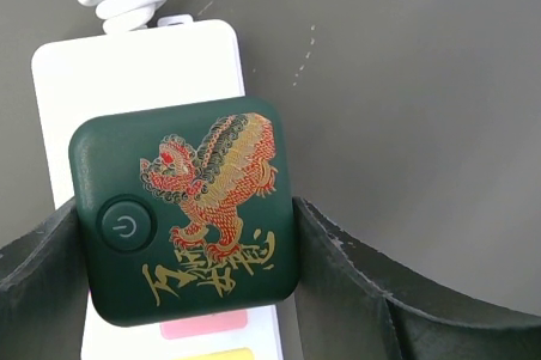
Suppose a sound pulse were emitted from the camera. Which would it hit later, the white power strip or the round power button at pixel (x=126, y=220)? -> the white power strip
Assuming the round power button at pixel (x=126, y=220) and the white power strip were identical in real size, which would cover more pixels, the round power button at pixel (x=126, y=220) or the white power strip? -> the round power button
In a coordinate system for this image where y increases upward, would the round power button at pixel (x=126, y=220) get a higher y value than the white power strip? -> no
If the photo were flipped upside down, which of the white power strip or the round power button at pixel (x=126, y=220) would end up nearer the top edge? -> the round power button
